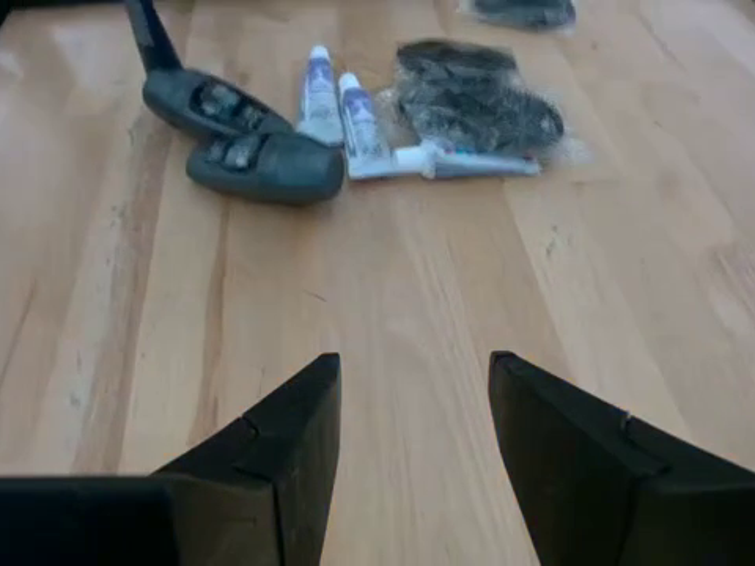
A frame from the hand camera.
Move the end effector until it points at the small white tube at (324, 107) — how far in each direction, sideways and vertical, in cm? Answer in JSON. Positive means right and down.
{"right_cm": -4.1, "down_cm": -4.8}
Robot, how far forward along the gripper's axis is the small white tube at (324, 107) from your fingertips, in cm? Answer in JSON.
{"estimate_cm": 30.5}
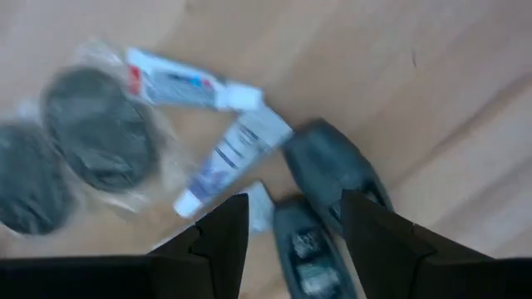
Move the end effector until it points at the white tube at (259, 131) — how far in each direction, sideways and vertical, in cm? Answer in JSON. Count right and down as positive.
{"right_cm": -1.6, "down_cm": -0.6}
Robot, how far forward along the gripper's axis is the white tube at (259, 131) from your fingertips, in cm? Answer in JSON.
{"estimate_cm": 8.1}
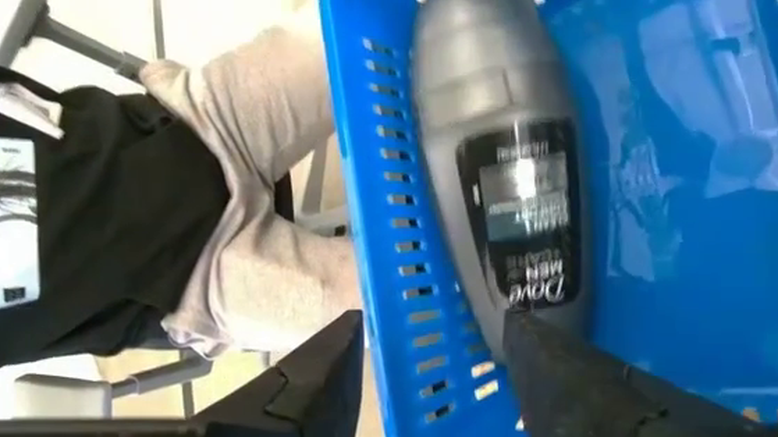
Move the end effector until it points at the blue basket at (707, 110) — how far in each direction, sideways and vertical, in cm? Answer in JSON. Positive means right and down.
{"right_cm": 7.4, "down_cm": -4.9}
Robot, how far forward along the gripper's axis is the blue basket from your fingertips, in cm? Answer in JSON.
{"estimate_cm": 2.9}
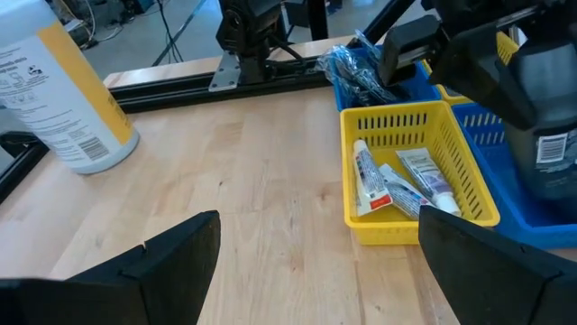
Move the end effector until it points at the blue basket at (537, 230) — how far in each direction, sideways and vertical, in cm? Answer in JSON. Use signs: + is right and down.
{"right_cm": 16.1, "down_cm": 5.5}
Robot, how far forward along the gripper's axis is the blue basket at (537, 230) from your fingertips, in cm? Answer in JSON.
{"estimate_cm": 7.7}
